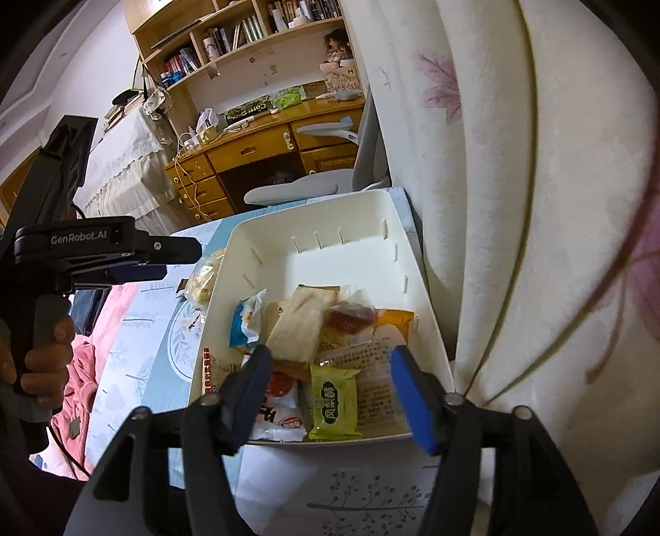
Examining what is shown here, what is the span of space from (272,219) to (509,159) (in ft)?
1.157

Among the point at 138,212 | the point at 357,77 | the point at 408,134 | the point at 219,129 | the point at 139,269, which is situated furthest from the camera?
the point at 138,212

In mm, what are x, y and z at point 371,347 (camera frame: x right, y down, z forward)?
(36, 58, 224)

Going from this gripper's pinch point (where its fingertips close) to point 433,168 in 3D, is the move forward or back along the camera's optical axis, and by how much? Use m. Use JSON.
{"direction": "forward", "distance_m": 0.050}

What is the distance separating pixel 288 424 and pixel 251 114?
1501 millimetres

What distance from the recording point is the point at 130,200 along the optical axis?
1220mm

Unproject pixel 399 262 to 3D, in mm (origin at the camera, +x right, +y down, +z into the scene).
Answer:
(95, -31, 343)

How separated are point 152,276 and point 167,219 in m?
1.518

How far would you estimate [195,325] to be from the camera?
0.384 metres

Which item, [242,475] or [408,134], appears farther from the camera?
[408,134]

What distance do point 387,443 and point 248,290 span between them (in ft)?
0.938

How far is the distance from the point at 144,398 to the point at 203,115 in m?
1.509

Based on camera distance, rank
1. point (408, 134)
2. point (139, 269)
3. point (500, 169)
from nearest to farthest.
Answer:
1. point (500, 169)
2. point (139, 269)
3. point (408, 134)

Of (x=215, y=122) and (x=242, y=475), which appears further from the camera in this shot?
(x=215, y=122)

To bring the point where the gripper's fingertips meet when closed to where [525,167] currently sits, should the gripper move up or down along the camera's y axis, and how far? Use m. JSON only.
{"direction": "up", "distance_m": 0.075}

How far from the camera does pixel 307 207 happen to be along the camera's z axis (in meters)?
0.363

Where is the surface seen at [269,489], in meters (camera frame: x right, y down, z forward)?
(-0.069, 0.230, 0.207)

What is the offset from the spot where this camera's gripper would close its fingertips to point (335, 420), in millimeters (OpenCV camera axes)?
(3, 80, 64)

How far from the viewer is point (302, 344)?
246 mm

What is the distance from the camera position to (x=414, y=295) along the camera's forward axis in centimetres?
27.4

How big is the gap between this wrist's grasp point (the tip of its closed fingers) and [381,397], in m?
0.104

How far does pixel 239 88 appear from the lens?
119.8cm

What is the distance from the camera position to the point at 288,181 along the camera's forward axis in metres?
1.618

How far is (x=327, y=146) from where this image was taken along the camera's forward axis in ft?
3.382

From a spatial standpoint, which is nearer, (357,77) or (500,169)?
(500,169)

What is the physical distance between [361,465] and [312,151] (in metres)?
1.171

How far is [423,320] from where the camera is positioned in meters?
0.242
